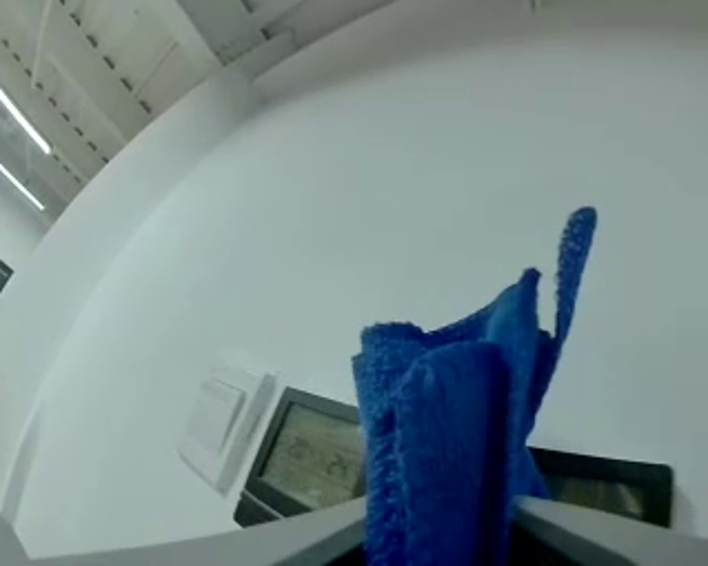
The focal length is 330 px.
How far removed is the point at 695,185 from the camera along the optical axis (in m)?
0.132

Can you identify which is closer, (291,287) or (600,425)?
(600,425)

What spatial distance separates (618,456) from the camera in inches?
3.36

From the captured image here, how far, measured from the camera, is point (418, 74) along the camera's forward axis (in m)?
0.576

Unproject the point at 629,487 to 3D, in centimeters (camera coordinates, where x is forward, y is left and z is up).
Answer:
(7.1, -8.6, -6.7)

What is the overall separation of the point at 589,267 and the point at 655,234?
44 millimetres

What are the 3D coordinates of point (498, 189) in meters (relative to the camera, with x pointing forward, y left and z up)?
(0.234, -0.104, 0.073)

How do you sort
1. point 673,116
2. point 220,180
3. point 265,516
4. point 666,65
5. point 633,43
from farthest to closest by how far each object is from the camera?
1. point 220,180
2. point 633,43
3. point 666,65
4. point 673,116
5. point 265,516

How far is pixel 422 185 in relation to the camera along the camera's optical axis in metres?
0.295

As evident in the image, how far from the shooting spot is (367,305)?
0.232 m

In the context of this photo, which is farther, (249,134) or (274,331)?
(249,134)

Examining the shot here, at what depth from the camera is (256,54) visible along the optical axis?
5.016 ft

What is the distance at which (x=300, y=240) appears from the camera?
1.153ft

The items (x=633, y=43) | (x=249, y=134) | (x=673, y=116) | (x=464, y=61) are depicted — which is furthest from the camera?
(x=249, y=134)

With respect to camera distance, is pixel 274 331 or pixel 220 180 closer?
pixel 274 331

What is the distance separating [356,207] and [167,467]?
11.30 inches

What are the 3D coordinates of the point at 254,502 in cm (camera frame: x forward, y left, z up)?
(16.6, 6.1, -11.6)

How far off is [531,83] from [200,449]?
1.615 feet

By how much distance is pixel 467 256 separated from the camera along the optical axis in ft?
0.673

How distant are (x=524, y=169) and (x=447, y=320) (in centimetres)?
14.6

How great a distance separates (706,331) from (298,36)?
201.0 cm

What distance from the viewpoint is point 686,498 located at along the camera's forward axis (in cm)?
6.0

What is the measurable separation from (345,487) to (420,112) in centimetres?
44.1
